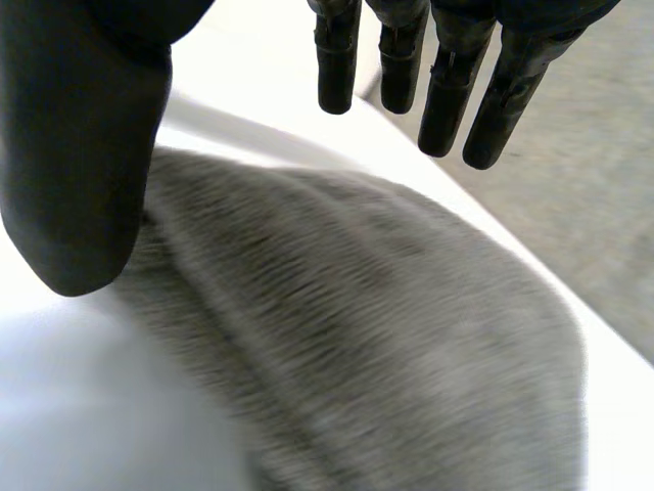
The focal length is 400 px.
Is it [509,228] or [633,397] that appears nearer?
[633,397]

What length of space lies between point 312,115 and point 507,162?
34.4 centimetres

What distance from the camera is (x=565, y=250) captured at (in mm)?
624

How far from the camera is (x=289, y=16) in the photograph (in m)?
0.752

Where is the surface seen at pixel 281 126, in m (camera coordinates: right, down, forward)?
(-0.060, -0.166, 0.579)

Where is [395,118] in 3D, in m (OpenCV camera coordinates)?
(0.153, -0.260, 0.846)

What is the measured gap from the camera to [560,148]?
634 millimetres

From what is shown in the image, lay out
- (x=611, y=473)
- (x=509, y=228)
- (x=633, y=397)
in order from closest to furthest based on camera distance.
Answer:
(x=611, y=473)
(x=633, y=397)
(x=509, y=228)

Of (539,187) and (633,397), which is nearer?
(633,397)

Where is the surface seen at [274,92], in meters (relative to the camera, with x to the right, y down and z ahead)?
(-0.080, -0.245, 0.660)

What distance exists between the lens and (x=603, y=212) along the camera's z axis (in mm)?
591

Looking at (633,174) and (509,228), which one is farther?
(509,228)

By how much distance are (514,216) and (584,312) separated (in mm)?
187

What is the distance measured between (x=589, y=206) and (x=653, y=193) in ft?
0.251

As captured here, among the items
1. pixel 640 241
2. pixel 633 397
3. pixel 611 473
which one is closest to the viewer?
pixel 611 473

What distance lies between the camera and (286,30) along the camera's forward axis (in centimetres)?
76.3

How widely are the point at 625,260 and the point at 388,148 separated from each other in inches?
15.61

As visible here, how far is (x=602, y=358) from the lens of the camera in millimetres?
486

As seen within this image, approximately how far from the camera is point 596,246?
1.952 ft

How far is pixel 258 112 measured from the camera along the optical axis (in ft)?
1.915

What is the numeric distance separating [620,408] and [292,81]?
0.680 meters

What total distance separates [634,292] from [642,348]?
7.7cm

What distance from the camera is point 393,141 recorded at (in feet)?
2.500
